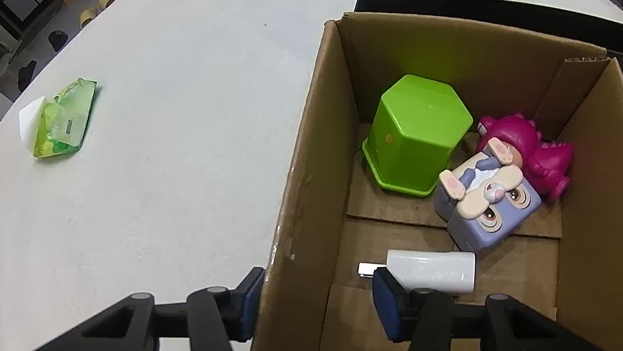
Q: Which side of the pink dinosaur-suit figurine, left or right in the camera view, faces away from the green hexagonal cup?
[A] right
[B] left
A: A
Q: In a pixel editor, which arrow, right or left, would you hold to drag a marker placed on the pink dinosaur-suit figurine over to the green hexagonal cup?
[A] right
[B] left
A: B
